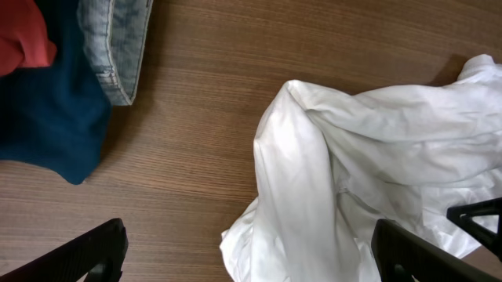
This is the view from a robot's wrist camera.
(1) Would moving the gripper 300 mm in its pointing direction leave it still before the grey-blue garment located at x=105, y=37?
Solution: no
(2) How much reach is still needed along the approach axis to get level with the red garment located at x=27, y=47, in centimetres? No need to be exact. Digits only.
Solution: 11
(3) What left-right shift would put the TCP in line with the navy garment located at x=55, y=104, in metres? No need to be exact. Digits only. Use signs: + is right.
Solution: -0.15
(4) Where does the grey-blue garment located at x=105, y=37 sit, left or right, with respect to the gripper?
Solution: left
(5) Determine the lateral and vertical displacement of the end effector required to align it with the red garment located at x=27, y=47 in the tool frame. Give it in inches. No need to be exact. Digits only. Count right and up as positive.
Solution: [-6, 2]
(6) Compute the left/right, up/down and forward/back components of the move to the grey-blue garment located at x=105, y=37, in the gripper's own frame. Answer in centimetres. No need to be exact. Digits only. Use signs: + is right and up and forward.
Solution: [-12, 6, 15]
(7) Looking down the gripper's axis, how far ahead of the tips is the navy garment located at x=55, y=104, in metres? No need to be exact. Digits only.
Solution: 0.12
